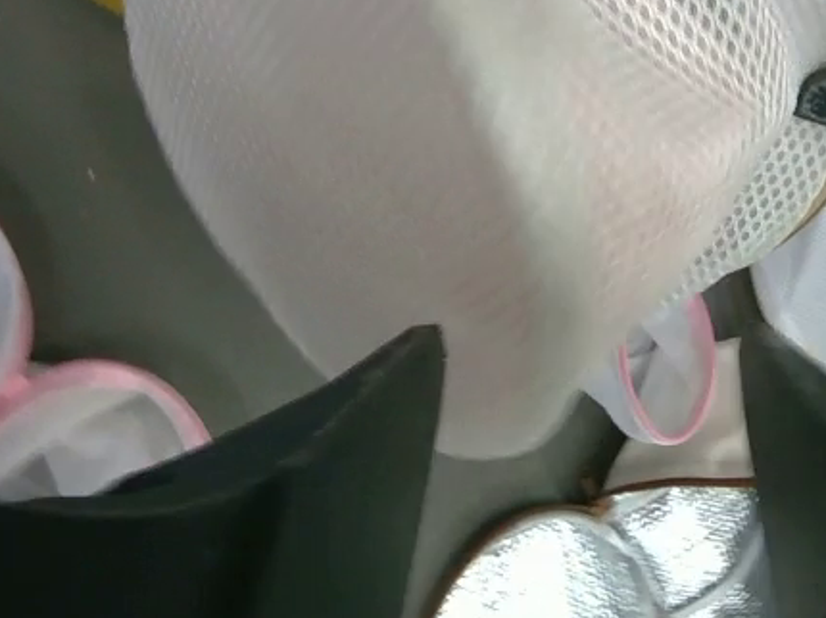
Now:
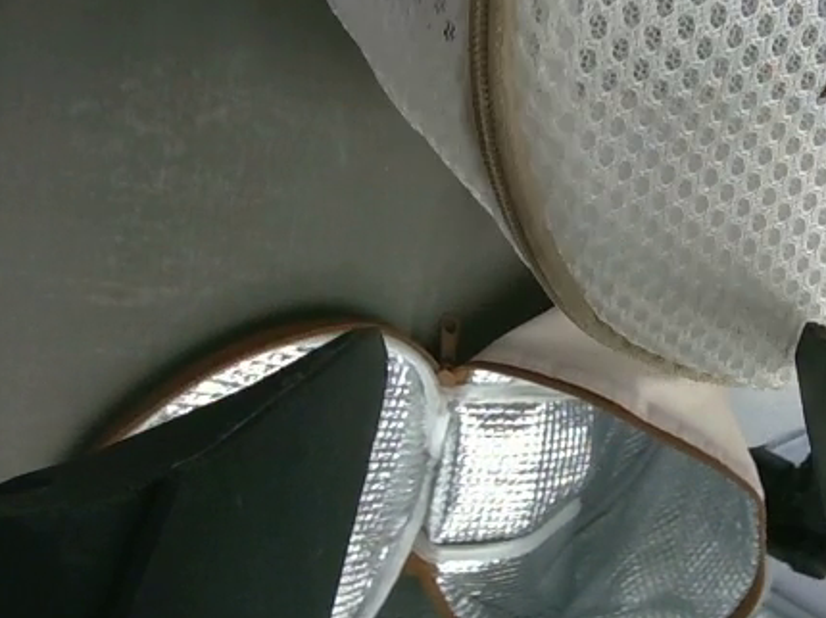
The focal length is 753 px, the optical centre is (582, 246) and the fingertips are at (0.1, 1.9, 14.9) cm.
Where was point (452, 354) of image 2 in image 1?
[593, 491]
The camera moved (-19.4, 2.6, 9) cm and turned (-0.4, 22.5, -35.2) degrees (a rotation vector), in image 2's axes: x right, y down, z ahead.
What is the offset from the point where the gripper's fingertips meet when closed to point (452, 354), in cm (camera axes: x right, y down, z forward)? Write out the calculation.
Match in image 1: (593, 491)
Lens distortion: small
With the camera's turn undone = (593, 491) rotated by (0.4, -22.5, 35.2) degrees = (137, 375)
Disparity in x = 137 - 452 = -315 px
Pixels from centre = 137 - 582 = -445 px
Depth = (focal length × move right - pixels from centre × move ahead) / disparity = (753 × (-19.4) - (-445) × 9) / (-315) = (-14608.2 - (-4005)) / (-315) = -10603.2 / (-315) = 33.7 cm
Right of the camera = (x - centre x) × depth / focal length = (452 - 582) × 33.7 / 753 = -5.8 cm
Down from the camera = (y - centre y) × depth / focal length = (354 - 246) × 33.7 / 753 = 4.8 cm
Offset = (right, down, depth) - fingertips = (-5.8, 4.8, 33.7) - (0.1, 1.9, 14.9) = (-5.9, 2.9, 18.8) cm
Is that point where the fingertips would close? no
